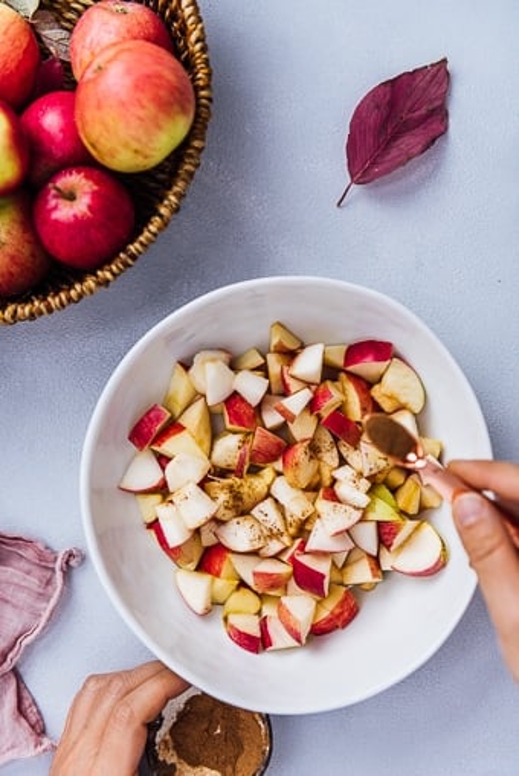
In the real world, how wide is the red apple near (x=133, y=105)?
About 2.9 inches.
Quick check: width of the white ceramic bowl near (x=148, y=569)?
I'd say 10.2 inches.
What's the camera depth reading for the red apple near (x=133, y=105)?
I'd estimate 38.0 inches.
